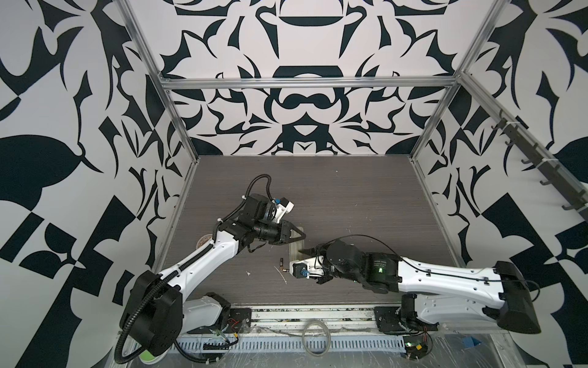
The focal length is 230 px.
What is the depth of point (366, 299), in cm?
79.8
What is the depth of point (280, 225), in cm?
69.6
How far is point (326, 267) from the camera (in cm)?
60.6
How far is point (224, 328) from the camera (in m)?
0.72
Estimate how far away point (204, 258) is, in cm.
49.7
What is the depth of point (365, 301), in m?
0.79
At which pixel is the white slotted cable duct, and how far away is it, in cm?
(235, 344), 71.1 cm
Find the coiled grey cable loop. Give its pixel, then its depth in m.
(317, 322), 0.710 m
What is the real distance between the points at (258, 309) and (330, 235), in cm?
38.0
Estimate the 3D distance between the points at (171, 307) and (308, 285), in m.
0.52
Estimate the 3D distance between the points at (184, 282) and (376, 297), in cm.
65.1
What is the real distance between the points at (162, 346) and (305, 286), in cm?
49.6
